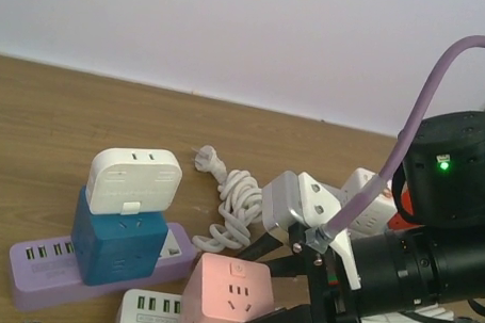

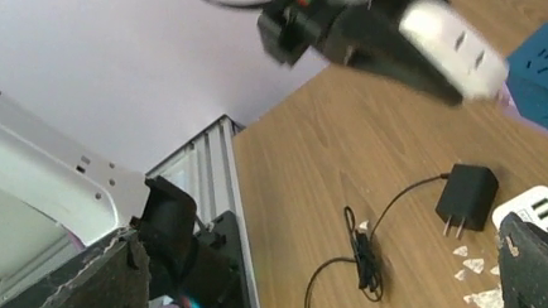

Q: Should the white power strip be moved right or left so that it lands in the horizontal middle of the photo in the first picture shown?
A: Right
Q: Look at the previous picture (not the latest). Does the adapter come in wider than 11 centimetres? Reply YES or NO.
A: NO
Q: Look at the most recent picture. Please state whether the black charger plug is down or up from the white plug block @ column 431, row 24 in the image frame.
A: Down
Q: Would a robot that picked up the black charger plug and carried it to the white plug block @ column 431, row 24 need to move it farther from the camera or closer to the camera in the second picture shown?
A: Closer
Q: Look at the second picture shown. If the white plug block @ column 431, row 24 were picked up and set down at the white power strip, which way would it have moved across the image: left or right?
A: Right
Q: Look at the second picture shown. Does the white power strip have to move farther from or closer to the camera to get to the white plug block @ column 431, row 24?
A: Closer
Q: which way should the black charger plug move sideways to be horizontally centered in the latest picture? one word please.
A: Left
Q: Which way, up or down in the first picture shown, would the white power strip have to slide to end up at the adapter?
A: Up
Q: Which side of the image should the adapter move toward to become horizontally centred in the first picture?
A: Right
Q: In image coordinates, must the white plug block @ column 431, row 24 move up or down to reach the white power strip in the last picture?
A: Down
